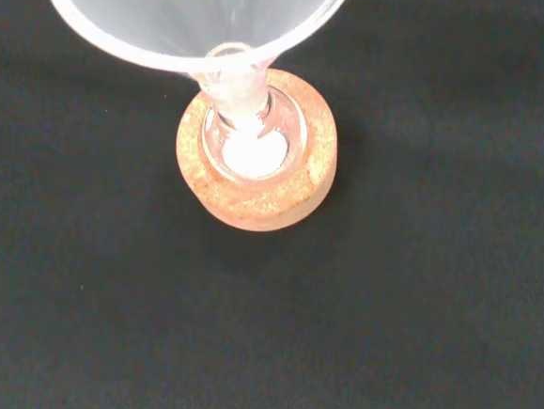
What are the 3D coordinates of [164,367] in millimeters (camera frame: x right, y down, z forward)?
(-51, 78, 278)

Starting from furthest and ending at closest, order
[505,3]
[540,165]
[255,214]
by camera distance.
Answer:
[505,3], [540,165], [255,214]

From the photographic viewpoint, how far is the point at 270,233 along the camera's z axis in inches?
11.53

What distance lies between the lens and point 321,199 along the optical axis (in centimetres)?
29.3

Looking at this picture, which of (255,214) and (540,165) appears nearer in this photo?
(255,214)

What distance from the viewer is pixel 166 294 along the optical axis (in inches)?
11.33

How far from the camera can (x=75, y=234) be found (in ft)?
0.985

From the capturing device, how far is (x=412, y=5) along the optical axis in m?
0.326

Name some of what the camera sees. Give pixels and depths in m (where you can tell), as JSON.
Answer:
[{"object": "flask", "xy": [252, 145], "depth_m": 0.265}, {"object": "funnel", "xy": [200, 21]}]

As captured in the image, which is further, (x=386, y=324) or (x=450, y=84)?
(x=450, y=84)

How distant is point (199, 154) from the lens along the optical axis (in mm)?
278

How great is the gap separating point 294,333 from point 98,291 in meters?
0.101

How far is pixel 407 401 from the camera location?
0.870ft

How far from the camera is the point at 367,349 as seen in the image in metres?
0.273

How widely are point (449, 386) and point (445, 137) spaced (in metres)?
0.125

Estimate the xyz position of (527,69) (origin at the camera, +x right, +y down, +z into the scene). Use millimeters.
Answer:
(137, -73, 309)

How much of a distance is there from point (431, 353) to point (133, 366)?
0.465 feet

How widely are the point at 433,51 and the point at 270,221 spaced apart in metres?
0.135
